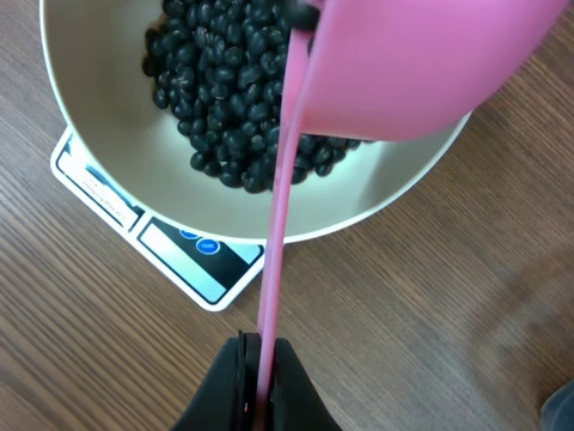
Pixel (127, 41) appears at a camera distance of 7.3 in.
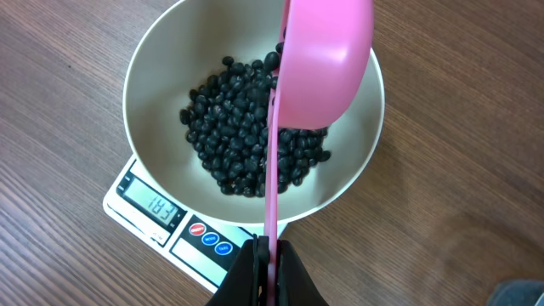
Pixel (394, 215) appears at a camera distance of 10.3 in.
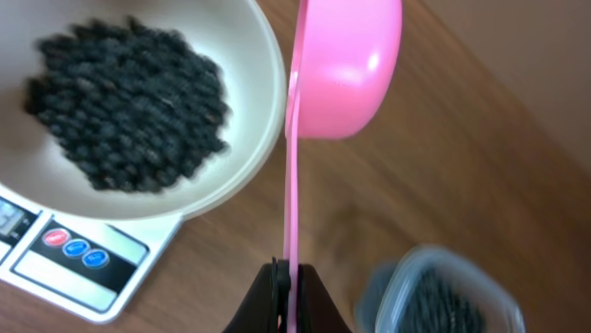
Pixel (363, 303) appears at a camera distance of 11.6 in.
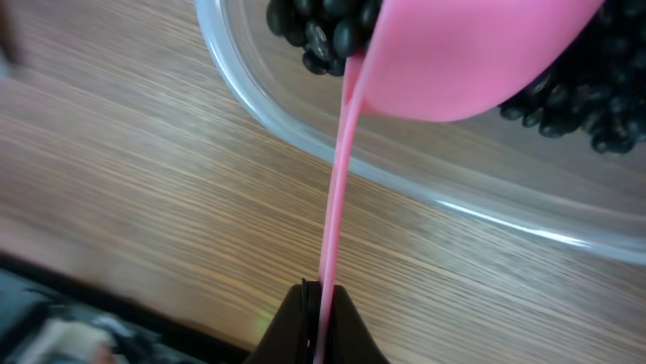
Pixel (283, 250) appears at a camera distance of 9.5 in.
